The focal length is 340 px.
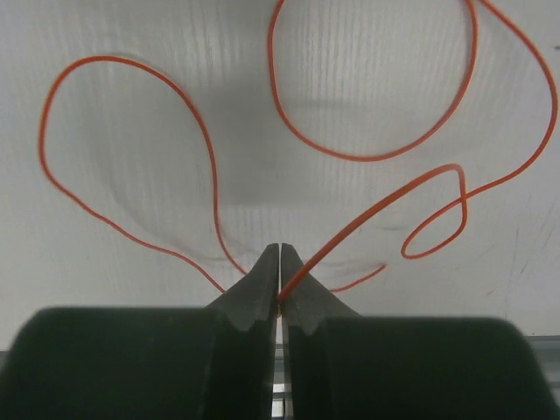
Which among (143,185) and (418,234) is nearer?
(143,185)

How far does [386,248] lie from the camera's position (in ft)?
0.67

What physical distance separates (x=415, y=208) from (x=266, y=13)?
12.5 cm

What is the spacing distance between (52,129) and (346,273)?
0.17m

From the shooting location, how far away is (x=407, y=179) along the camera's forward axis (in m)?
0.18

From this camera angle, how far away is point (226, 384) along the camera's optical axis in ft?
0.13

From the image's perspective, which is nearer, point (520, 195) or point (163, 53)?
point (163, 53)

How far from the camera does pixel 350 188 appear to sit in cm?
18.4

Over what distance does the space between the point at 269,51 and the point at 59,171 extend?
0.12 metres

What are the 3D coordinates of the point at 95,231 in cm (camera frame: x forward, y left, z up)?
(18.8, 10.3, -0.9)

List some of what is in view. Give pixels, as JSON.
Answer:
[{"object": "red cable", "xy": [376, 157]}]

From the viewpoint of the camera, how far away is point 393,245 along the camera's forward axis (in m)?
0.20

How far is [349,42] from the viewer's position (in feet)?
0.50

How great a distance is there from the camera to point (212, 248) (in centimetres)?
19.7

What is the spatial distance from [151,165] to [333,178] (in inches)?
3.70

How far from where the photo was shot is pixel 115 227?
0.19m

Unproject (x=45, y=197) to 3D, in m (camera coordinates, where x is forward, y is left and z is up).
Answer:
(0.177, 0.124, 0.009)

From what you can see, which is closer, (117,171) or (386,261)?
(117,171)
